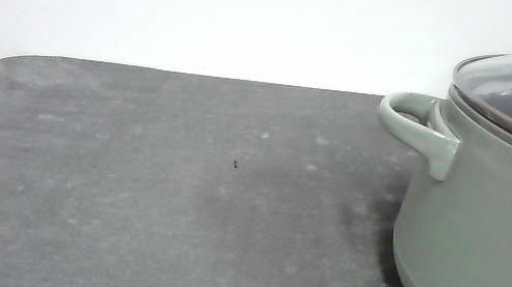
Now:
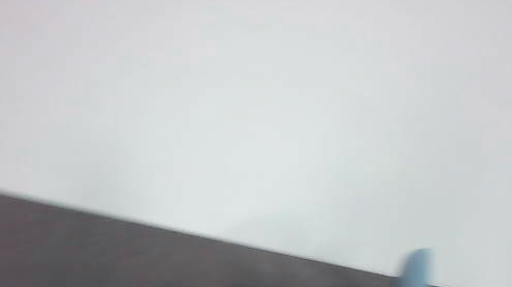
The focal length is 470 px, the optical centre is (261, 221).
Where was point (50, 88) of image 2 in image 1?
out of view
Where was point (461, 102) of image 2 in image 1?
out of view
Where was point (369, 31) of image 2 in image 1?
out of view
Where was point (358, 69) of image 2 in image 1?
out of view
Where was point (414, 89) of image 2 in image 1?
out of view
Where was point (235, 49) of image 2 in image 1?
out of view
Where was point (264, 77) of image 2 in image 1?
out of view
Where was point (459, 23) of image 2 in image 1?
out of view
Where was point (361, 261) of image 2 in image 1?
out of view
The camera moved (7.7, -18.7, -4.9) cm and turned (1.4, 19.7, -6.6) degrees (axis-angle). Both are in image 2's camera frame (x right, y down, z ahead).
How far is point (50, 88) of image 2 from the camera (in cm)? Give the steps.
Same point in image 1: out of view, so can't triangulate
Estimated depth ~ 64.6 cm
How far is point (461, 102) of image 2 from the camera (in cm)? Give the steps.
Same point in image 1: out of view, so can't triangulate
Estimated depth ~ 80.4 cm
